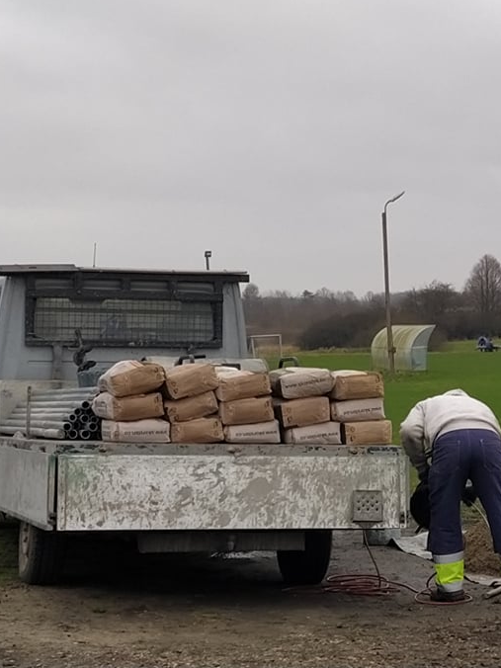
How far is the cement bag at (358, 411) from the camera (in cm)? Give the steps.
Endpoints: (330, 413), (384, 408)
Real size ≈ 36.1 cm
Size in pixels = sqrt((384 - 330)^2 + (413 - 408)^2) = 54 px
Focal length ≈ 1310 px
Depth = focal length * real size / size in pixels = 1310 * 36.1 / 54 = 875.8 cm
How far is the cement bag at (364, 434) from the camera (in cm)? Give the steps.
Endpoints: (343, 434), (392, 432)
Real size ≈ 33.0 cm
Size in pixels = sqrt((392 - 343)^2 + (434 - 432)^2) = 49 px
Depth = focal length * real size / size in pixels = 1310 * 33.0 / 49 = 882.2 cm
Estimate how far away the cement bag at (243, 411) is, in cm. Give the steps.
Endpoints: (219, 414), (273, 408)
Real size ≈ 35.3 cm
Size in pixels = sqrt((273 - 219)^2 + (414 - 408)^2) = 54 px
Depth = focal length * real size / size in pixels = 1310 * 35.3 / 54 = 856.4 cm
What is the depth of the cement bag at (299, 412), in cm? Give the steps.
Endpoints: (276, 415), (330, 410)
Real size ≈ 35.6 cm
Size in pixels = sqrt((330 - 276)^2 + (415 - 410)^2) = 54 px
Depth = focal length * real size / size in pixels = 1310 * 35.6 / 54 = 863.6 cm
